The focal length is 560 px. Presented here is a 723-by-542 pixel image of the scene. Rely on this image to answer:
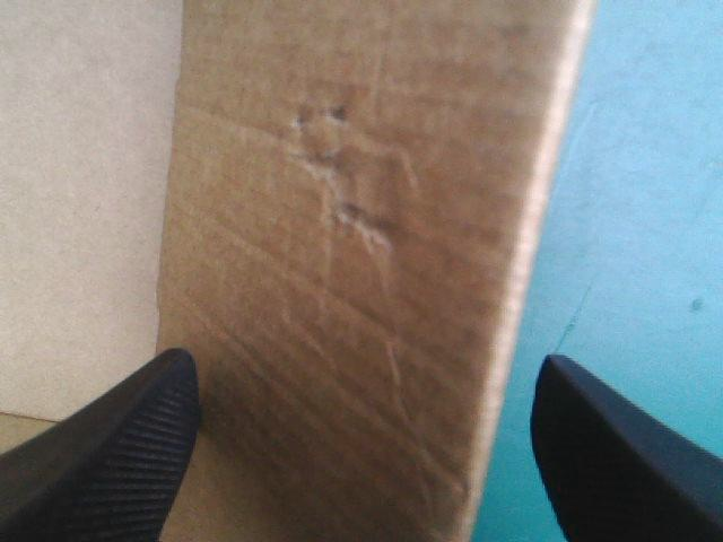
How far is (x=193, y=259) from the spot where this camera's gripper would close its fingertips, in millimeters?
53

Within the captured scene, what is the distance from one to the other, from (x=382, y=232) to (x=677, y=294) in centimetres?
12.6

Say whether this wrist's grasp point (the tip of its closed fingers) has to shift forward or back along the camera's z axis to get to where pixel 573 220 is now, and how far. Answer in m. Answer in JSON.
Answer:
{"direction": "forward", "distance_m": 0.043}

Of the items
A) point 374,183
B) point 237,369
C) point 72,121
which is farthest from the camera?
point 72,121

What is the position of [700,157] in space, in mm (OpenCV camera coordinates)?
(96, -25, 158)

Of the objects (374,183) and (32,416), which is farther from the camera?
(32,416)

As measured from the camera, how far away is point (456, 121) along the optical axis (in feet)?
0.24

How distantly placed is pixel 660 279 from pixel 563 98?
0.13 metres

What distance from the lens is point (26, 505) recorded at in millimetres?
64

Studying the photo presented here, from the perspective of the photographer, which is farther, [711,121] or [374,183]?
[711,121]

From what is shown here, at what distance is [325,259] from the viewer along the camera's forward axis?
0.307 ft

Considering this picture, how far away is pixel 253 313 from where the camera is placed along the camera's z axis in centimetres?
11.3

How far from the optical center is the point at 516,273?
0.07 metres

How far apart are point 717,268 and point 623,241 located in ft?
0.09

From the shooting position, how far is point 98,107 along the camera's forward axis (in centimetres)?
16.4

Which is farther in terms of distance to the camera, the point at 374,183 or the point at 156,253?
the point at 156,253

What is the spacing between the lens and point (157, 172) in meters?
0.17

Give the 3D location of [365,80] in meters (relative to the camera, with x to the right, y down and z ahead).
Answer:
(0.001, -0.025, 0.085)

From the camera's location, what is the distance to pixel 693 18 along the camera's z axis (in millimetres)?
150

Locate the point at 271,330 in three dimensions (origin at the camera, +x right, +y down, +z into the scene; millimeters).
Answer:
(-17, 17, 108)

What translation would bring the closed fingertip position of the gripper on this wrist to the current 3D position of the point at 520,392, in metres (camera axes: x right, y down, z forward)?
(0.050, 0.015, 0.058)

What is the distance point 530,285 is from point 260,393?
0.312 ft

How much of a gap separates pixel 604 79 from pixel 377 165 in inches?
4.02

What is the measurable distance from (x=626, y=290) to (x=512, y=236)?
0.393 ft

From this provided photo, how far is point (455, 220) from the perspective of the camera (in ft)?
0.24

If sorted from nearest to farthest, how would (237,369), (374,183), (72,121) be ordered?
(374,183)
(237,369)
(72,121)

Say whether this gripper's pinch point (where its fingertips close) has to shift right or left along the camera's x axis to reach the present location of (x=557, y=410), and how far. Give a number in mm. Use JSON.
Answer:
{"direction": "right", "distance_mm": 37}
